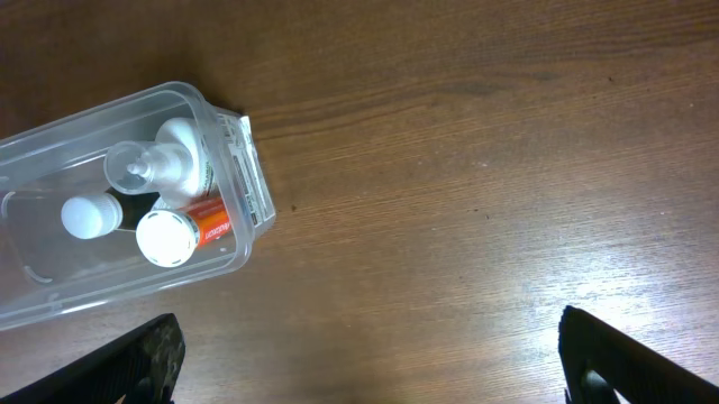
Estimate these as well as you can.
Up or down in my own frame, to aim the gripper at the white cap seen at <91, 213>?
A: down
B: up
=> A: down
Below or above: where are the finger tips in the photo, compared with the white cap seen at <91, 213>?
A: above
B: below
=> B: below
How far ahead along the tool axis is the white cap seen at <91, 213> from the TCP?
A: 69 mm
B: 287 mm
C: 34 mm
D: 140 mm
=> D: 140 mm
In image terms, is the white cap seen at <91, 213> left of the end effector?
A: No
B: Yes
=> B: Yes
